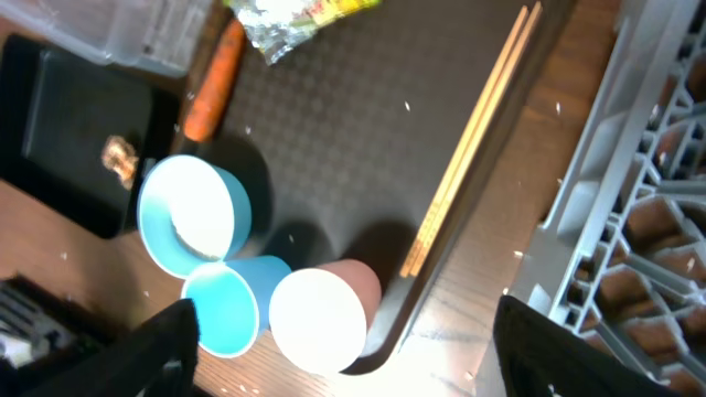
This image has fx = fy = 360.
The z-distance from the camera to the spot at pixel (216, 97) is 36cm.
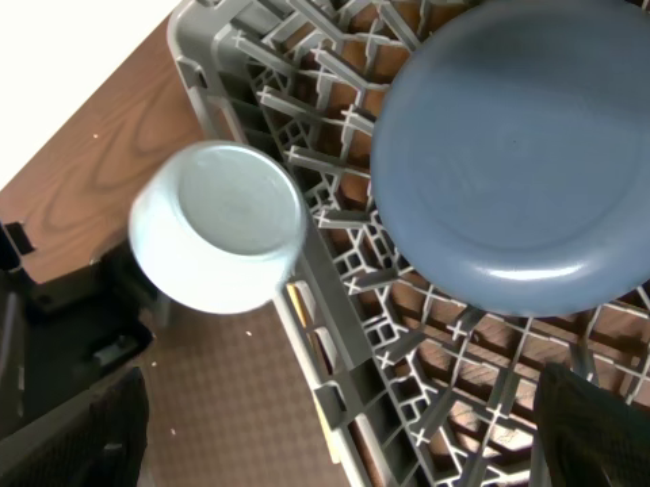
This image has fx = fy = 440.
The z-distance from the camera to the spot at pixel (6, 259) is 28cm.
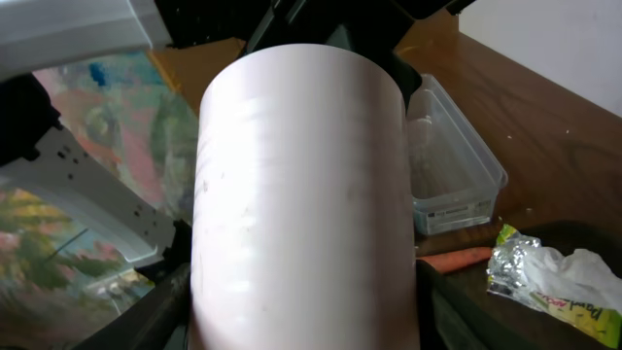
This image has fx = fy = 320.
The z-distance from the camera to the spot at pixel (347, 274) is 7cm.
